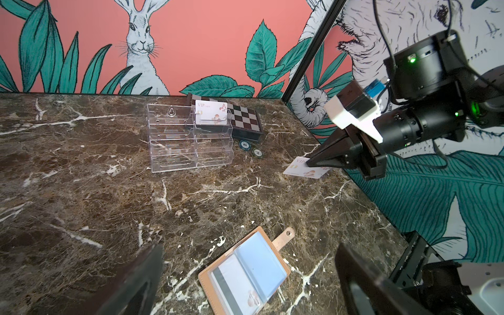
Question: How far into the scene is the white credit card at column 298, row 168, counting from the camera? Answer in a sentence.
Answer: The camera is 33.2 centimeters from the white credit card at column 298, row 168.

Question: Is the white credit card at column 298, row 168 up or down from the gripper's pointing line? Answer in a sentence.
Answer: For pointing at the white credit card at column 298, row 168, the required vertical shift in the gripper's frame is down.

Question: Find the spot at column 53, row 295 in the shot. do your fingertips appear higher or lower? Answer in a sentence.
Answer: The fingertips are higher in the shot.

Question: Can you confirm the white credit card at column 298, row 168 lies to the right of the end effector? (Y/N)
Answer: Y

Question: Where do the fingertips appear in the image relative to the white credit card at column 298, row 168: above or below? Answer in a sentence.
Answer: In the image, the fingertips are below the white credit card at column 298, row 168.

